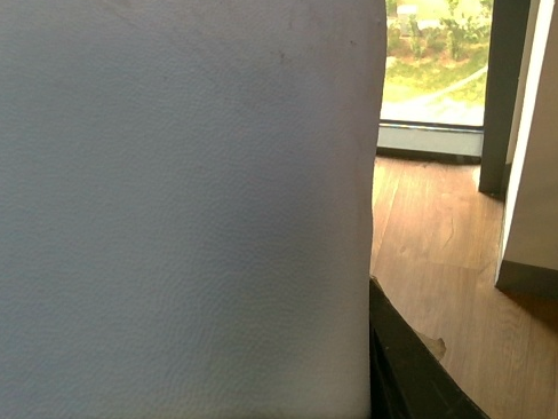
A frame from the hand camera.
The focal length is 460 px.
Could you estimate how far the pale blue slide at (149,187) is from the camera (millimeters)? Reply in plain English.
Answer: The distance from the camera to the pale blue slide at (149,187) is 64 millimeters.
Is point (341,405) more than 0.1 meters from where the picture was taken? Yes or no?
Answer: No.
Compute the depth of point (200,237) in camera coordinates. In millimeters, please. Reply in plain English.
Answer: The depth of point (200,237) is 64 millimeters.
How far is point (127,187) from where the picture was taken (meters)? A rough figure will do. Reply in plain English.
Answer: The distance between the lens and point (127,187) is 0.06 meters.
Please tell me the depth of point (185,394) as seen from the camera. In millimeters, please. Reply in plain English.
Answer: The range from the camera to point (185,394) is 62 millimeters.
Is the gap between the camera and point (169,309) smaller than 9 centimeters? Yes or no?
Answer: Yes.
